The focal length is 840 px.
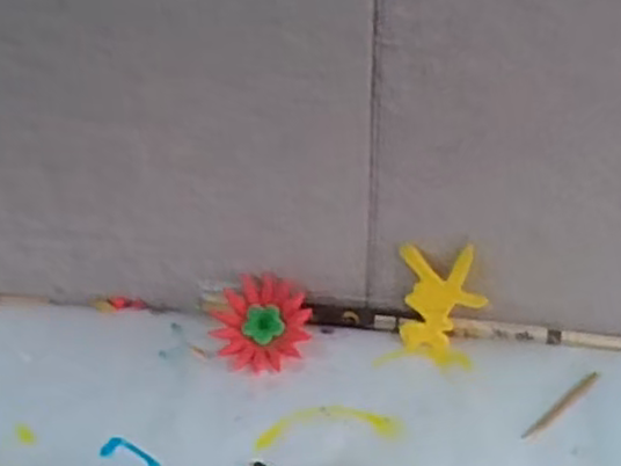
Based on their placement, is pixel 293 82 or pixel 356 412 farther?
pixel 356 412

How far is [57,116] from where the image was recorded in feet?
1.229

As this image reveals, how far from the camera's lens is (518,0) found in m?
0.316

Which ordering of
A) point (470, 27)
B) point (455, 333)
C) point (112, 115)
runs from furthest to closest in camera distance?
point (455, 333) > point (112, 115) > point (470, 27)

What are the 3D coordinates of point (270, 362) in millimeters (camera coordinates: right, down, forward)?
(-19, 62, 405)

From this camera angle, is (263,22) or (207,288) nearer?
(263,22)

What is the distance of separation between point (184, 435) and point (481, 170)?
0.177 metres

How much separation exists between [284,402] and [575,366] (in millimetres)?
140

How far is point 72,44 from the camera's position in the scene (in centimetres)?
34.9

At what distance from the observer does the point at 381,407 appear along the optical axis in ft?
1.265

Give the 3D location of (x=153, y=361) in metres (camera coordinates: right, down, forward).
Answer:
(-0.077, 0.063, 0.415)

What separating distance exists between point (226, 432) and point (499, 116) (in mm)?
184

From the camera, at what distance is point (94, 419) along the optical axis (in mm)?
391

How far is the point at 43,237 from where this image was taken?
1.395 feet

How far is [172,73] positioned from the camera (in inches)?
13.88

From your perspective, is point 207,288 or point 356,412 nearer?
point 356,412

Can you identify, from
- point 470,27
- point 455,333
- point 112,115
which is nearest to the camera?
point 470,27

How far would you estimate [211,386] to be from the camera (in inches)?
15.75

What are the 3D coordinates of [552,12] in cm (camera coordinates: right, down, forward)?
(9.2, -8.4, 31.8)

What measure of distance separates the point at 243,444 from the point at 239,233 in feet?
0.323

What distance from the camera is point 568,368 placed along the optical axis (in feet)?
1.303

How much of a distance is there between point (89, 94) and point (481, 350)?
8.53 inches

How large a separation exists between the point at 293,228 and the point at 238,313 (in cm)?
5.2
